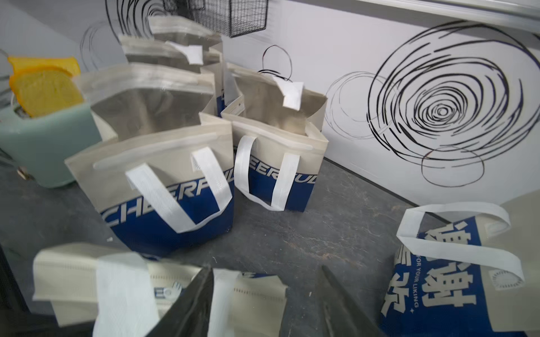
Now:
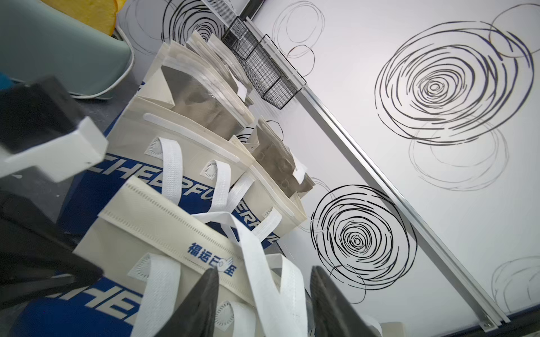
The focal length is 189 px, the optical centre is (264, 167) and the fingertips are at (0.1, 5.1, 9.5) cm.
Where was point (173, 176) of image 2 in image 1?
[158, 195]
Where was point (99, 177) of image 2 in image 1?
[122, 224]
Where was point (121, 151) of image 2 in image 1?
[116, 200]
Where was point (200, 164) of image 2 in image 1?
[186, 163]
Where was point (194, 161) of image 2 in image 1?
[178, 165]
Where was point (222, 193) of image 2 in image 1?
[216, 178]
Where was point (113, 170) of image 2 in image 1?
[125, 216]
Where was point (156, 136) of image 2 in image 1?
[125, 173]
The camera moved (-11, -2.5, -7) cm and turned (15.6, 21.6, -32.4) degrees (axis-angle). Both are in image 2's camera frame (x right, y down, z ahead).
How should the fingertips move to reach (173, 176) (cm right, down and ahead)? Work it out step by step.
Match in image 1: (158, 195)
Lens distortion: small
With the camera's turn undone = (158, 195) rotated by (-15.6, -21.6, 32.4) degrees = (12, 153)
Shift in x = 12 - 173 = -161 px
Pixels from centre = 12 - 264 = -252 px
Depth = (focal length * move right - pixels from centre * move ahead) / shift = (189 * (-11) - (-252) * (-7)) / (-161) = (-2079 - 1764) / (-161) = -3843 / (-161) = 23.9 cm
Right of the camera: about -11.6 cm
Down from the camera: about 1.0 cm
From the fingertips = (right, down, depth) - fingertips = (-11.6, 1.0, 23.9) - (0.1, 5.1, 9.5) = (-11.7, -4.1, 14.4) cm
Between the fingers? no
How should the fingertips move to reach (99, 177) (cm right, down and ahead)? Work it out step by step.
Match in image 1: (122, 224)
Lens distortion: small
With the camera's turn undone = (122, 224) rotated by (-15.6, -21.6, 32.4) degrees = (-104, 156)
Shift in x = -104 - 99 = -203 px
Pixels from centre = -104 - 264 = -368 px
Depth = (focal length * move right - pixels from centre * move ahead) / shift = (189 * (-11) - (-368) * (-7)) / (-203) = (-2079 - 2576) / (-203) = -4655 / (-203) = 22.9 cm
Right of the camera: about -20.0 cm
Down from the camera: about 1.0 cm
From the fingertips = (right, down, depth) - fingertips = (-20.0, 1.0, 22.9) - (0.1, 5.1, 9.5) = (-20.1, -4.1, 13.4) cm
Between the fingers? no
